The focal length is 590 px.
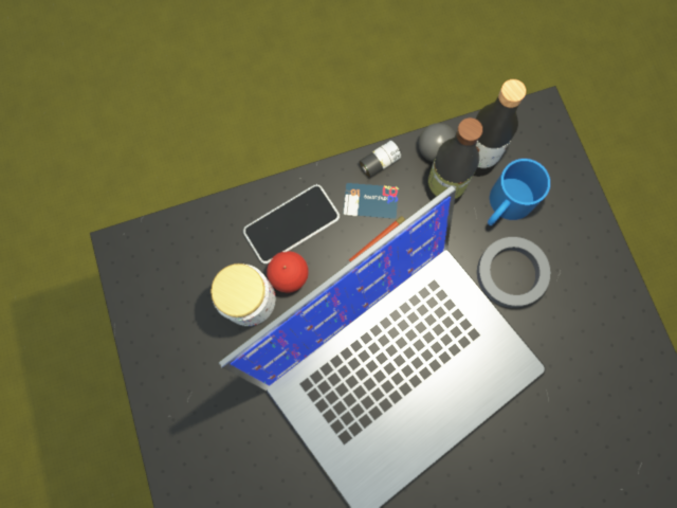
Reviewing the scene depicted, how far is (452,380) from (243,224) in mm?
409

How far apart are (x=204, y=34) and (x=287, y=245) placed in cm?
128.1

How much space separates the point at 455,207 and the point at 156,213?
0.489 m

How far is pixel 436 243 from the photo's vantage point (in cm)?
86.4

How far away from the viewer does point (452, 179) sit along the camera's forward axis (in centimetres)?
83.7

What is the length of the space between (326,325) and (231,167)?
112.6cm

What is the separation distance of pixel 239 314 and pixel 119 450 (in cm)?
106.8

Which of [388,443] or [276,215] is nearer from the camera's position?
[388,443]

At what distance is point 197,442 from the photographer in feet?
2.924

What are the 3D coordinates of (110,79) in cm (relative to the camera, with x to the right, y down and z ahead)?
(-74.0, -56.5, 192.6)

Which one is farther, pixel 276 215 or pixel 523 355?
pixel 276 215

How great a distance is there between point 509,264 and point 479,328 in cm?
11.7

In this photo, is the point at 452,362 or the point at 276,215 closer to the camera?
the point at 452,362

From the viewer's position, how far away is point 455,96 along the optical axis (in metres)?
1.875

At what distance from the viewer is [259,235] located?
37.47 inches

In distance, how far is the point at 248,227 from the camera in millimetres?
956

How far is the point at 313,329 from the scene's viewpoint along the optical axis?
80.6 centimetres

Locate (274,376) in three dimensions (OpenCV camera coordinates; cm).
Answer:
(-9.3, 17.8, 86.2)

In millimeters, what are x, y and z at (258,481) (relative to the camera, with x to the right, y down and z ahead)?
(-118, 335, 876)

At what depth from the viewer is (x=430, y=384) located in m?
0.888

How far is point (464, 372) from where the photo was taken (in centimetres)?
89.0
